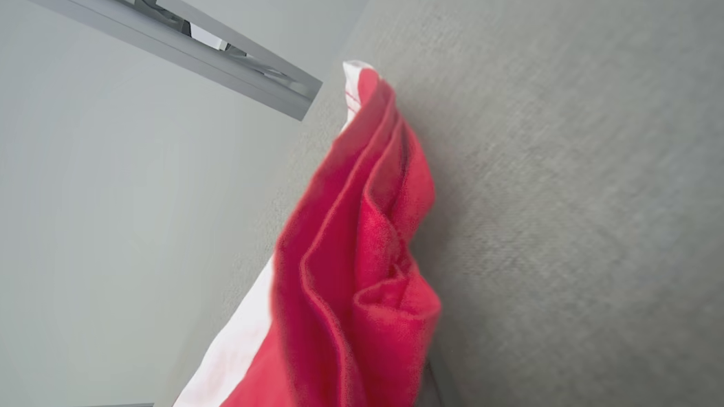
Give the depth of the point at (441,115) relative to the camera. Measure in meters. Looks like 0.140 meters.
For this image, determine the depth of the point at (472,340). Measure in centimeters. It's 9.6 centimeters away.
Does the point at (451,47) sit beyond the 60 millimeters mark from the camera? Yes.
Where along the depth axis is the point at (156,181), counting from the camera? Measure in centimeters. 52.8 centimeters or so.
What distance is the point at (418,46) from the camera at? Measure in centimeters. It's 17.4 centimeters away.
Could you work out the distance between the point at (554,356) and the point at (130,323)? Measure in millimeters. That's roughly 834 millimeters.
